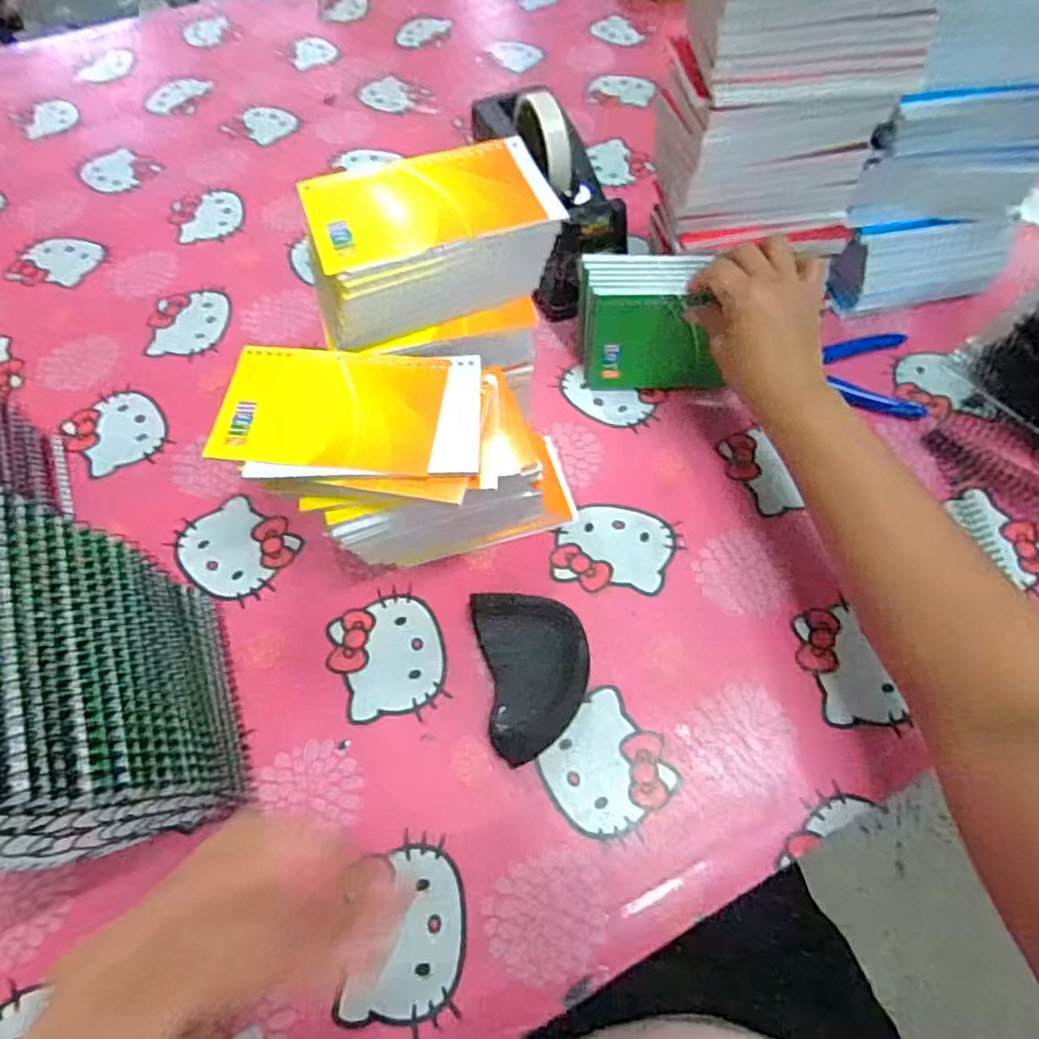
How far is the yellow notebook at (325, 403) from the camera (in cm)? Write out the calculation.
Opposite edges: (218, 410), (480, 422)
True size ≈ 15.4 cm
Size in pixels = sqrt((480 - 218)^2 + (422 - 410)^2) = 262 px
Focal length ≈ 620 px
Distance from the camera = focal length * true size / size in pixels = 620 * 15.4 / 262 = 36.4 cm
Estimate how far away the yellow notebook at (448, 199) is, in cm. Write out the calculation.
Opposite edges: (307, 232), (543, 177)
True size ≈ 14.2 cm
Size in pixels = sqrt((543 - 307)^2 + (232 - 177)^2) = 242 px
Distance from the camera = focal length * true size / size in pixels = 620 * 14.2 / 242 = 36.4 cm
